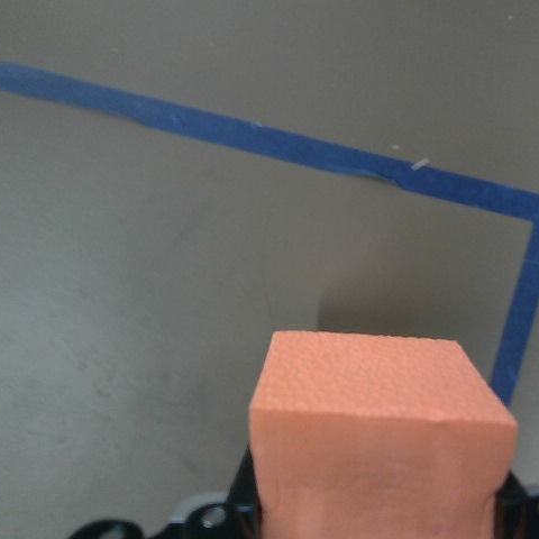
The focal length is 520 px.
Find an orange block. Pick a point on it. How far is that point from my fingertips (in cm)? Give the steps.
Where the fingertips would meet: pixel (365, 459), depth ≈ 16.0 cm
Orange block: pixel (383, 438), depth ≈ 11.5 cm
Forward = object depth − fingertip depth = 11.5 − 16.0 = -4.5 cm
Right of the fingertips ≈ 0.0 cm
Down from the fingertips ≈ -2.1 cm
Total distance = √(forward² + right² + down²) = √((-4.5)² + 0.0² + (-2.1)²) = 5.0 cm
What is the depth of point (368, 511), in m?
0.12
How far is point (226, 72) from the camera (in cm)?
17.6
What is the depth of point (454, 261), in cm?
18.7
